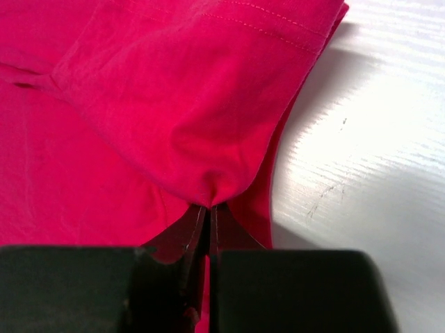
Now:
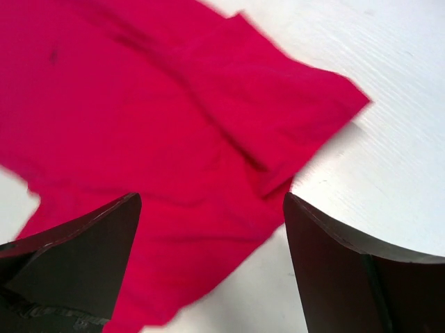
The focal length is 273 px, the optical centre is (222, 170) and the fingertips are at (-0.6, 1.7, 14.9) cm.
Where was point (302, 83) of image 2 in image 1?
[195, 29]
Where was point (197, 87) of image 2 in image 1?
[85, 112]
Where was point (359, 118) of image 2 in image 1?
[353, 37]
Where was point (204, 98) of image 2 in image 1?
[95, 124]
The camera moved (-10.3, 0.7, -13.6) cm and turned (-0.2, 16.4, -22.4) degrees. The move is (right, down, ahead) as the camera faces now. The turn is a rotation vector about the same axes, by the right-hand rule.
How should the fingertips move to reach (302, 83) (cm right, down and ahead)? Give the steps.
Same point in image 1: (195, 29)
Lens distortion: small
Corrected for the turn = (195, 29) rotated by (0.2, -16.4, 22.4) degrees = (174, 7)
Disparity in x = 174 - 302 = -128 px
Pixels from centre = 174 - 222 = -48 px
Depth = (focal length * move right - pixels from centre * move ahead) / disparity = (273 * (-10.3) - (-48) * (-13.6)) / (-128) = (-2811.9 - 652.8) / (-128) = -3464.7 / (-128) = 27.1 cm
Right of the camera = (x - centre x) * depth / focal length = (302 - 222) * 27.1 / 273 = 7.9 cm
Down from the camera = (y - centre y) * depth / focal length = (83 - 170) * 27.1 / 273 = -8.6 cm
Offset = (right, down, depth) - fingertips = (7.9, -8.6, 27.1) - (-0.6, 1.7, 14.9) = (8.5, -10.3, 12.2) cm
Between the fingers? no
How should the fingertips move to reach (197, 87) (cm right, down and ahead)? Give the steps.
Same point in image 1: (85, 112)
Lens distortion: small
Corrected for the turn = (85, 112) rotated by (0.2, -16.4, 22.4) degrees = (13, 25)
Disparity in x = 13 - 197 = -184 px
Pixels from centre = 13 - 222 = -209 px
Depth = (focal length * move right - pixels from centre * move ahead) / disparity = (273 * (-10.3) - (-209) * (-13.6)) / (-184) = (-2811.9 - 2842.4) / (-184) = -5654.3 / (-184) = 30.7 cm
Right of the camera = (x - centre x) * depth / focal length = (197 - 222) * 30.7 / 273 = -2.8 cm
Down from the camera = (y - centre y) * depth / focal length = (87 - 170) * 30.7 / 273 = -9.3 cm
Offset = (right, down, depth) - fingertips = (-2.8, -9.3, 30.7) - (-0.6, 1.7, 14.9) = (-2.2, -11.0, 15.8) cm
Between the fingers? no
